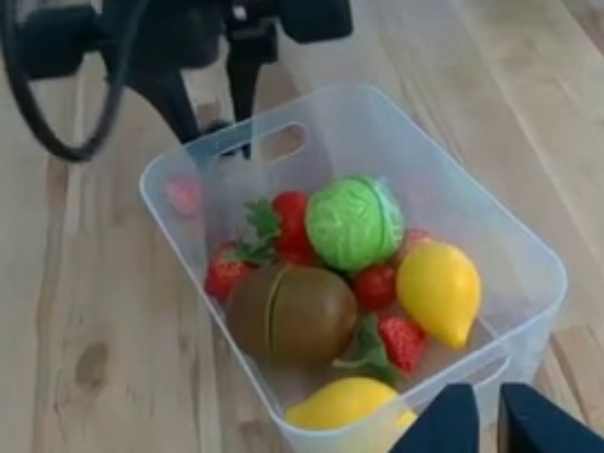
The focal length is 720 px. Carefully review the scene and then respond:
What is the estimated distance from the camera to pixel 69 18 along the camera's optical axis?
0.391 metres

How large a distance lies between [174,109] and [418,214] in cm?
15.0

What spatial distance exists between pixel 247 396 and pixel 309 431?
0.314 ft

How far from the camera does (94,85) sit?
2.001ft

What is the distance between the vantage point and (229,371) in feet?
1.294

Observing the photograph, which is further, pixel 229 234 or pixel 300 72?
pixel 300 72

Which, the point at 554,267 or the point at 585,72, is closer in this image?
the point at 554,267

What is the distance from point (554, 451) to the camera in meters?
0.076

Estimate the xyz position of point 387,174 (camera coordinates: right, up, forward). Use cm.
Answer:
(5.3, 3.1, 43.8)

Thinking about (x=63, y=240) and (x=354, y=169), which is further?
(x=63, y=240)

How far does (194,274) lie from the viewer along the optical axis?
43.4 centimetres

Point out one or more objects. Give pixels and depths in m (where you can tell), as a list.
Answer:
- clear tupperware [522, 278]
- yellow lemon [438, 289]: 0.322 m

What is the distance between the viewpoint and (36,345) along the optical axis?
43.1cm

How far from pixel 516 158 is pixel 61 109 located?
0.345 meters

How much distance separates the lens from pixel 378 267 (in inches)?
14.67

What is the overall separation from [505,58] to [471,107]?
0.067 meters

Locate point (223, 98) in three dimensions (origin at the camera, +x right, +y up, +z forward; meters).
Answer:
(-0.055, 0.094, 0.565)

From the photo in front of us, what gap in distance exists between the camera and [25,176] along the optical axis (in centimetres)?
54.1
